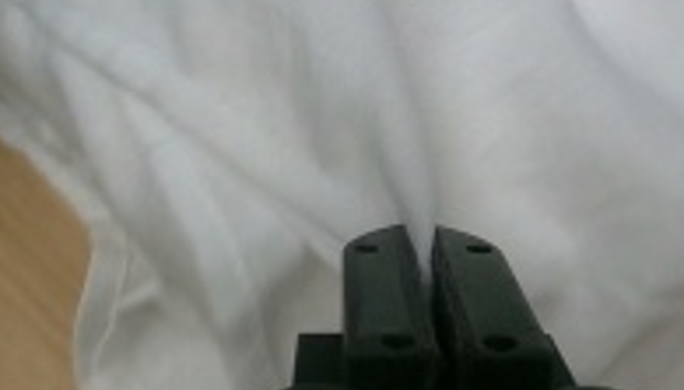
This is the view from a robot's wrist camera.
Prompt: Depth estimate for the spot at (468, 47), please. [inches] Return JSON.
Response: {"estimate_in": 5.2}

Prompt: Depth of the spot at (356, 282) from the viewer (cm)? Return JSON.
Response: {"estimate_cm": 9.0}

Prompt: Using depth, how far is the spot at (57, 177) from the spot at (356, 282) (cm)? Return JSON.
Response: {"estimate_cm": 12.7}

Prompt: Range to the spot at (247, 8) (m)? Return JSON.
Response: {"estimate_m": 0.152}

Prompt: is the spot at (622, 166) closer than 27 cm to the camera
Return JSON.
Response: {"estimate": true}

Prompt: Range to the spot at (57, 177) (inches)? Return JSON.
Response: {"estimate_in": 7.6}

